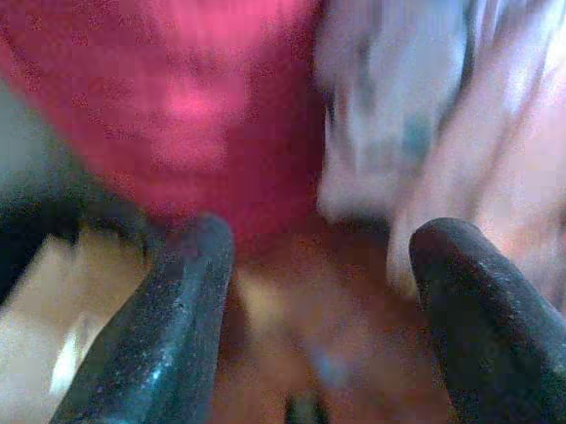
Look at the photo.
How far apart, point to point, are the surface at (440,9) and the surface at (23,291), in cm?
Looks like 54.0 cm.
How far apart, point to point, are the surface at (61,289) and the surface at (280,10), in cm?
Looks like 42.5 cm.
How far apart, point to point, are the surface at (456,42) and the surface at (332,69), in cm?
Looks like 13.1 cm.
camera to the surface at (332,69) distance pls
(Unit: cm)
Close to 40.0 cm.
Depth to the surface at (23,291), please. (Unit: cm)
48.4 cm.
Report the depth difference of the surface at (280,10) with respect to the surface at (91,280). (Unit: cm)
Roughly -22.3 cm.
